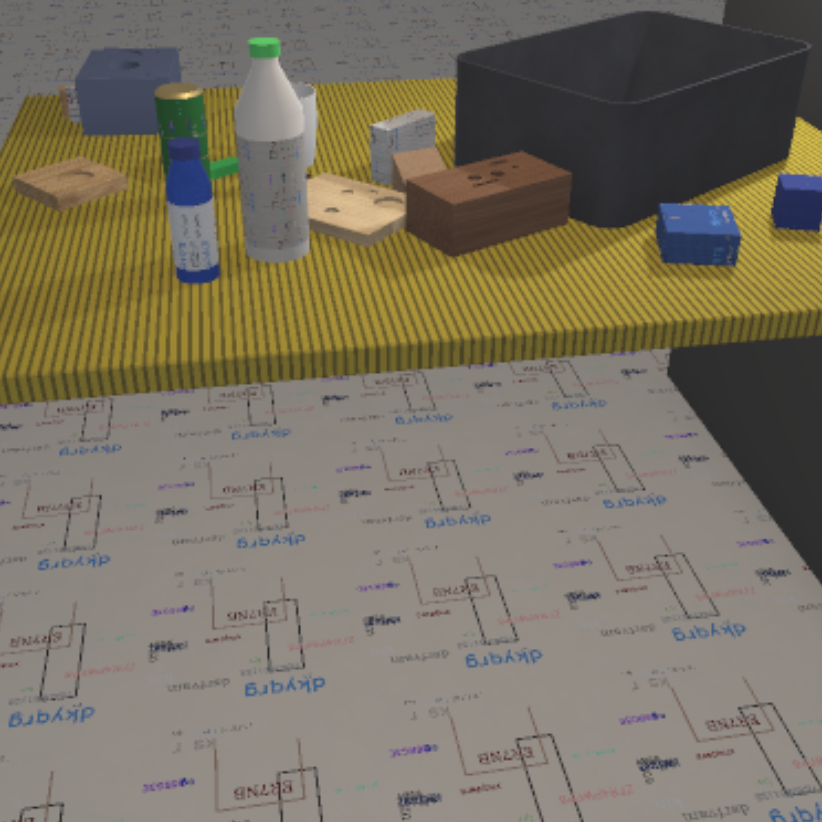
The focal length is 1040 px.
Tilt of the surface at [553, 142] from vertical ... 0°
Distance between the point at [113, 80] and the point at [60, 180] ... 217mm
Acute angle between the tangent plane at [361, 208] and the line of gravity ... 90°
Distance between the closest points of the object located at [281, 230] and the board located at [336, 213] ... 24mm
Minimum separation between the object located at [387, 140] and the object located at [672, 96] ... 24mm
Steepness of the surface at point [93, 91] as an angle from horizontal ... 88°
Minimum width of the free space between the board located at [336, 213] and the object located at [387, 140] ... 38mm
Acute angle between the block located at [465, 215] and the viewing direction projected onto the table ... 55°
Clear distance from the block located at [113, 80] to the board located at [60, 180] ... 135mm
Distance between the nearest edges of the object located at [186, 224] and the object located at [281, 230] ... 42mm
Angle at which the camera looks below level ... 33°
